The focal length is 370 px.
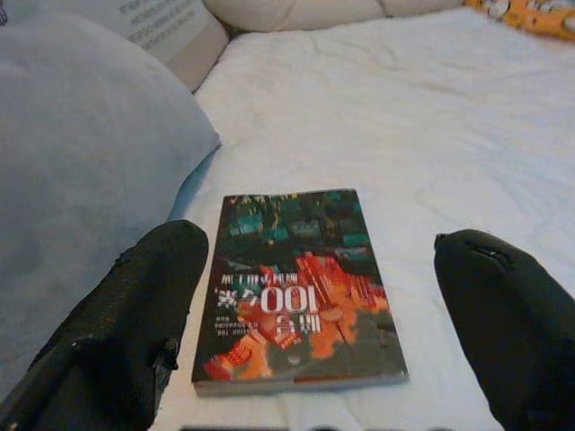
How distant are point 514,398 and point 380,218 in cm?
32.0

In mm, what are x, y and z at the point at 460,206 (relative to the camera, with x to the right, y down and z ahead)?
(178, -10, 388)

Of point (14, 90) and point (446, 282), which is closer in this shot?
point (446, 282)

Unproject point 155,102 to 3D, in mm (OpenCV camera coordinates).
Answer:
(-143, -120, 388)

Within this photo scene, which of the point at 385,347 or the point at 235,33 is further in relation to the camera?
the point at 235,33

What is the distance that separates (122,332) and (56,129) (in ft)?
0.857

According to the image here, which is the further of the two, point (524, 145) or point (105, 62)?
point (524, 145)

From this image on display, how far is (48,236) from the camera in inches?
9.05

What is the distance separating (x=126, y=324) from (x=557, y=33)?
0.986 meters

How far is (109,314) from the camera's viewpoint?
6.2 cm

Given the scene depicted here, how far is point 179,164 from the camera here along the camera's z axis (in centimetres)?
39.7

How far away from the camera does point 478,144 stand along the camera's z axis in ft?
1.588

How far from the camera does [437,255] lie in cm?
10.0

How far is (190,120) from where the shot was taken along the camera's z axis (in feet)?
1.471

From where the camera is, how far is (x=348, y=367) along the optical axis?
25.3 cm

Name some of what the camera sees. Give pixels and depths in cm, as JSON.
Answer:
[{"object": "book", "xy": [296, 287], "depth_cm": 30.6}]

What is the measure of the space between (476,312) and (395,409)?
0.198 metres

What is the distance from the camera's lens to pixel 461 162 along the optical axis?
0.455 metres
